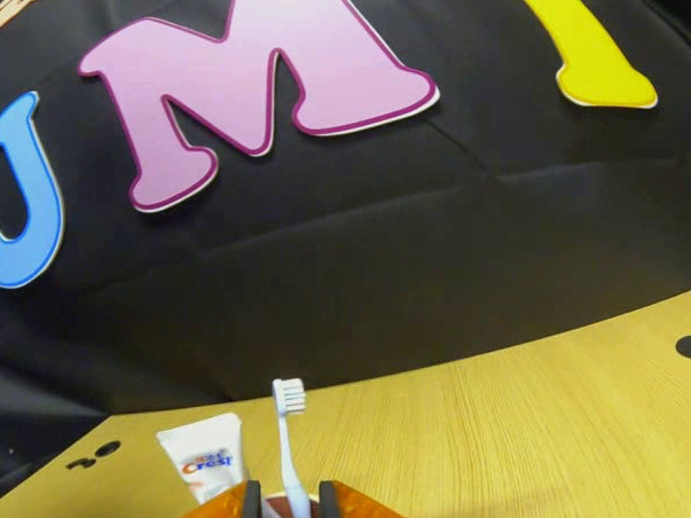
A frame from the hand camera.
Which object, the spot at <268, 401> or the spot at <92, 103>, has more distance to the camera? The spot at <268, 401>.
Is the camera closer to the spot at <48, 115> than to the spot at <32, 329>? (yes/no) Yes.
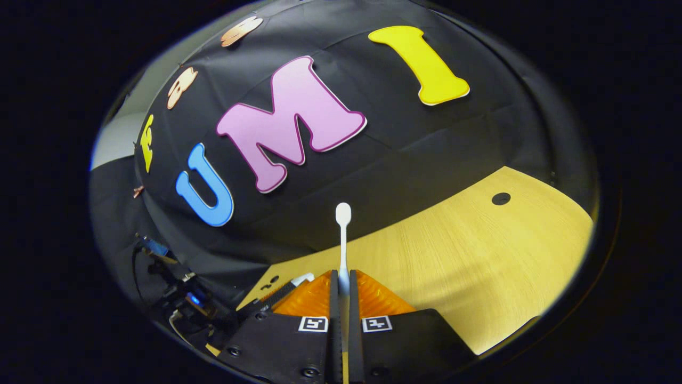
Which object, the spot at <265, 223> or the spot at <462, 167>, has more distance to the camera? The spot at <265, 223>.
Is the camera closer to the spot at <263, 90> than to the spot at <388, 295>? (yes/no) No.
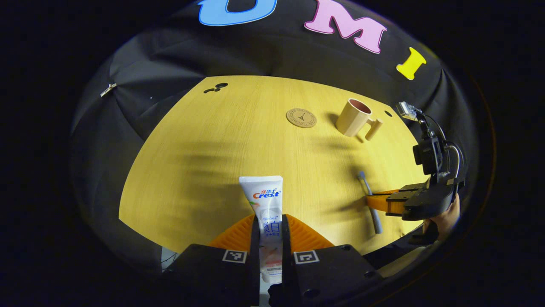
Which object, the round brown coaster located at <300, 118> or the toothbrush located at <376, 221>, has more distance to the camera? The round brown coaster.
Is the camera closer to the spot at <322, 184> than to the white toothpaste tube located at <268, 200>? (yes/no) No.
